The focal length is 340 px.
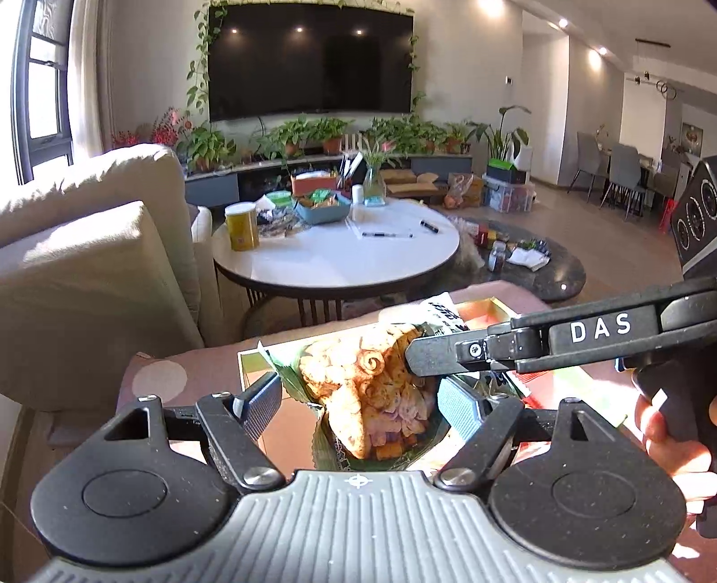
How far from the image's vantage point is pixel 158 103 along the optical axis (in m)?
1.661

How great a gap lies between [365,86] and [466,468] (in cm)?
267.3

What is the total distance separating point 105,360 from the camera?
1.420 feet

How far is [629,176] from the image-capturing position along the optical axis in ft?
8.577

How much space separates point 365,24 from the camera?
187.8 cm

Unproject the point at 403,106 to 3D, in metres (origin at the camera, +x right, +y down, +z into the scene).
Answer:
(0.358, -1.552, 2.366)

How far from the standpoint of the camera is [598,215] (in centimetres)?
290.0

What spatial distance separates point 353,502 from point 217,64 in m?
2.475

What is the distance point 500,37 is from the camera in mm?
2303

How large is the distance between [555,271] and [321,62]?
2086mm

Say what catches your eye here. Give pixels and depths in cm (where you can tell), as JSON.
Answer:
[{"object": "round white table", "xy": [336, 255], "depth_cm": 82.1}, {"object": "yellow can", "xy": [242, 226], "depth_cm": 82.2}, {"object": "beige sofa", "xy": [89, 270], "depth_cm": 29.8}, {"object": "green snack bag", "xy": [372, 403]}]

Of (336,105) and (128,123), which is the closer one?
(128,123)

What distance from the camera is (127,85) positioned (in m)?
1.485

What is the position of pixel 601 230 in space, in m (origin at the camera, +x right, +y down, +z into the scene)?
(2.258, -0.651, 2.480)

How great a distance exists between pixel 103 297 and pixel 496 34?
142.07 inches

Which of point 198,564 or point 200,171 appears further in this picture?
point 200,171

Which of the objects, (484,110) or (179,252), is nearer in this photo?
(179,252)

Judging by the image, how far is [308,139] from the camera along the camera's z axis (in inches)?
84.29
